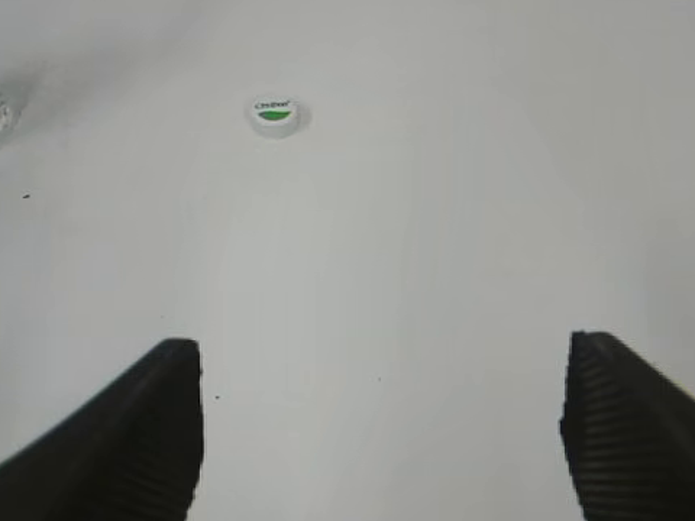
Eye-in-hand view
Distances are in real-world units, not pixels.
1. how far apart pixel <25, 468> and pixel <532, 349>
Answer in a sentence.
Taking depth into account, pixel <25, 468> and pixel <532, 349> are 33.7 centimeters apart.
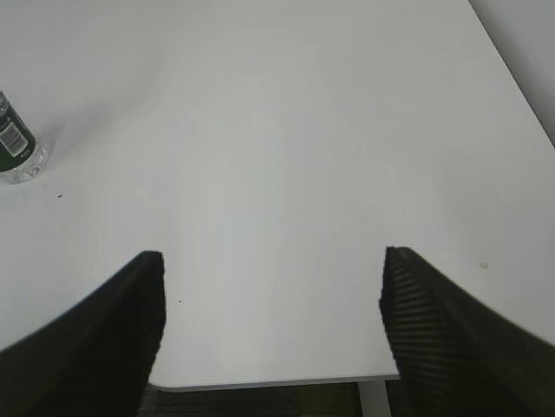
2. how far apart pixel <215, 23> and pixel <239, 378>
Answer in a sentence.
Taking depth into account, pixel <215, 23> and pixel <239, 378> are 47.5 centimeters apart.
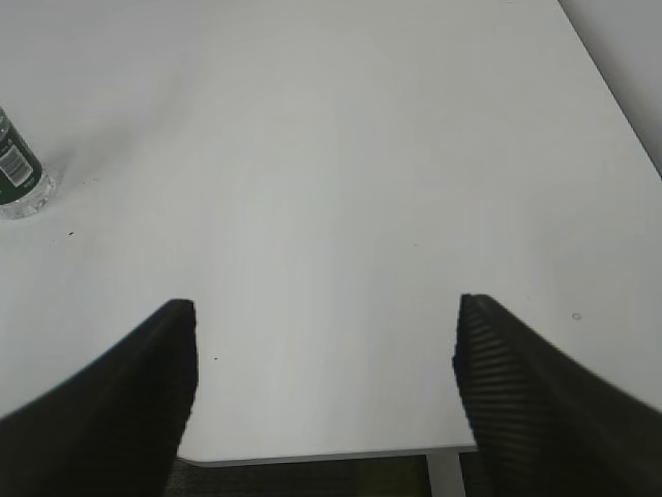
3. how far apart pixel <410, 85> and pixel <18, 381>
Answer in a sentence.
Taking depth into account, pixel <410, 85> and pixel <18, 381> are 43.7 centimeters apart.
